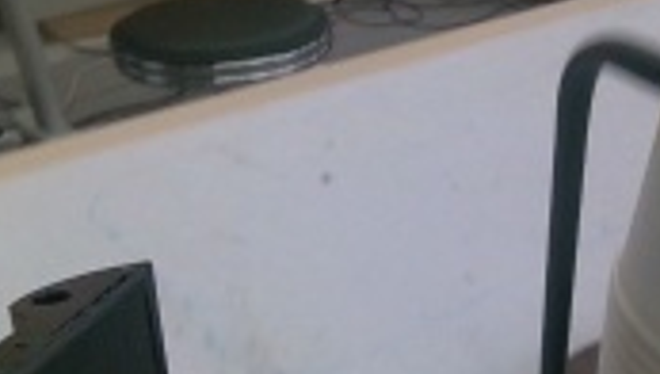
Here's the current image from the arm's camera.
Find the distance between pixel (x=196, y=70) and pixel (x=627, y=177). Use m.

Around 0.876 m, point to point.

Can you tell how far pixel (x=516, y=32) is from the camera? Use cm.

The depth is 54.1 cm.

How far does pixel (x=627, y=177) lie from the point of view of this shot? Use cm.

The camera is 35.8 cm from pixel (x=627, y=177).

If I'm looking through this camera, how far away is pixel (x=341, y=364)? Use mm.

Its depth is about 270 mm.

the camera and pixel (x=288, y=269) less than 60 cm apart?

yep

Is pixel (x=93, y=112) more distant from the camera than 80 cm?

yep

